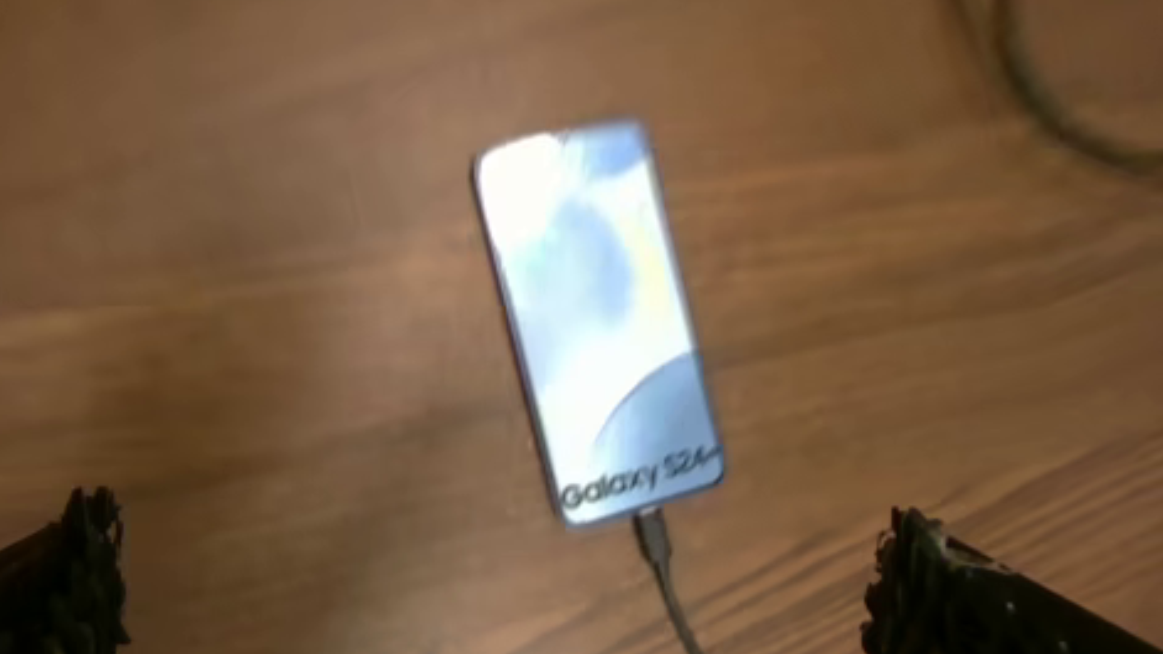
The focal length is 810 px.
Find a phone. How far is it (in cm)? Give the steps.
Location: (564, 181)
Edge pixels: (555, 135), (643, 507)
Apparent size = √((643 - 555)² + (507 - 135)²) = 382 px
Actual size ≈ 15.6 cm
Depth = focal length × actual size / apparent size = 810 × 15.6 / 382 = 33.1 cm
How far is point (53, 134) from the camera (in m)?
0.295
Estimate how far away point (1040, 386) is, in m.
0.383
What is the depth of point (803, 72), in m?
0.362
